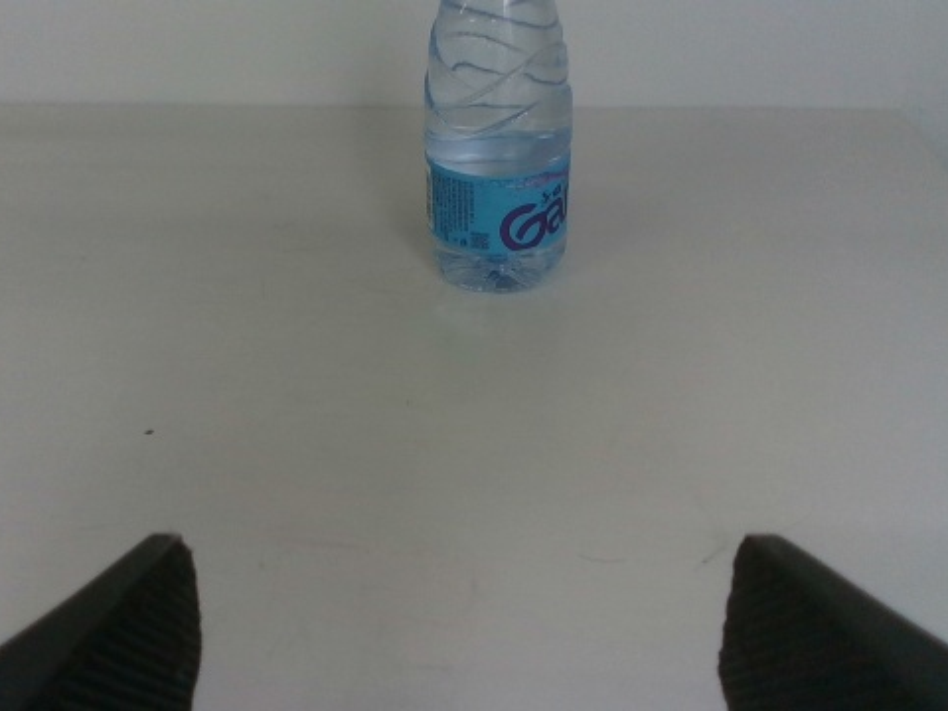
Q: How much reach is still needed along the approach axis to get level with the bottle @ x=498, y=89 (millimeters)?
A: approx. 292 mm
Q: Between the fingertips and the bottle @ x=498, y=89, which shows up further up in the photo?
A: the bottle @ x=498, y=89
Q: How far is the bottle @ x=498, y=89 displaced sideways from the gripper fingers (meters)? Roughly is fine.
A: 0.03 m right
